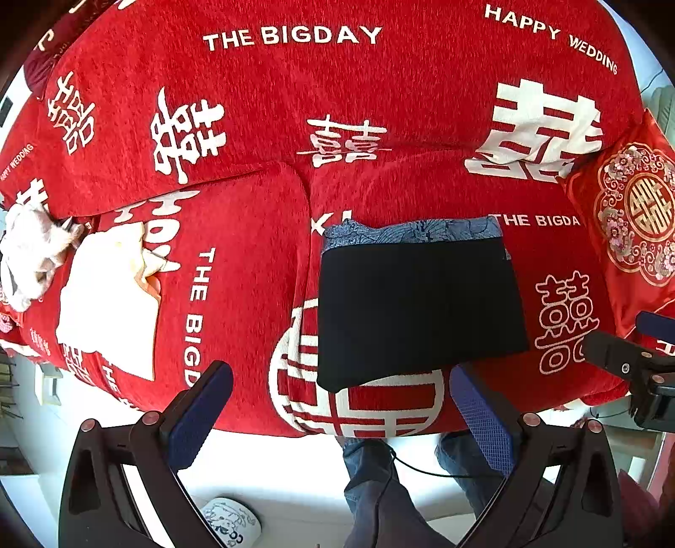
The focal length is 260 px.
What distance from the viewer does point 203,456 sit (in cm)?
74.2

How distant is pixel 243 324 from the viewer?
389mm

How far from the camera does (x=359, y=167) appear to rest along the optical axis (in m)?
0.48

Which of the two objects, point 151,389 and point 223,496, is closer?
point 151,389

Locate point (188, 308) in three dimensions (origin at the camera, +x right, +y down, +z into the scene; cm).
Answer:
(-26.1, 3.4, 39.5)

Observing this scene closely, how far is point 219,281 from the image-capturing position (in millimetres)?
410

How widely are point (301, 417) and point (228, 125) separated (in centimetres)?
53.9

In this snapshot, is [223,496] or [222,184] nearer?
[222,184]

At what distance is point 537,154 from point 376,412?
2.040 ft

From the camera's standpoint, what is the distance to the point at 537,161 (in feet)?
1.34

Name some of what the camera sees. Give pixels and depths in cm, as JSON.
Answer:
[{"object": "red sofa cover", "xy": [262, 270], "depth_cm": 42.0}, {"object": "folded black pants", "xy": [418, 312], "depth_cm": 29.4}]

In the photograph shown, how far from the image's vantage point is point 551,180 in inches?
17.04

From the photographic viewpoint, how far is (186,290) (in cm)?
40.6

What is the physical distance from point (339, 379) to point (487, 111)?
51.9 centimetres

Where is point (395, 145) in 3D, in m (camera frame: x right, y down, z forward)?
(0.112, -0.284, 0.451)

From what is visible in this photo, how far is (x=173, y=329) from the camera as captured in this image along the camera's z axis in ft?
1.26

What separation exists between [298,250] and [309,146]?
22.3 centimetres
